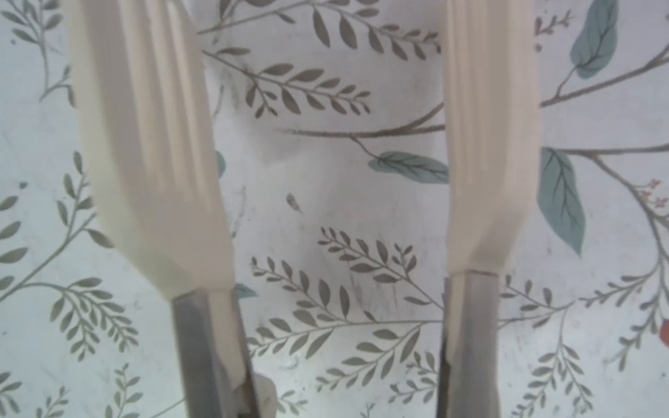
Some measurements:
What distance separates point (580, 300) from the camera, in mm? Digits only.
118

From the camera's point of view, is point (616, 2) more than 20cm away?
No.

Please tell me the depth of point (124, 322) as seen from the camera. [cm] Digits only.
12.5

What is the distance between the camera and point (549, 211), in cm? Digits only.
11.9

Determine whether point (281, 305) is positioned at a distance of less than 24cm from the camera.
Yes.

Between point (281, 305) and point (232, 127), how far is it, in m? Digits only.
0.060

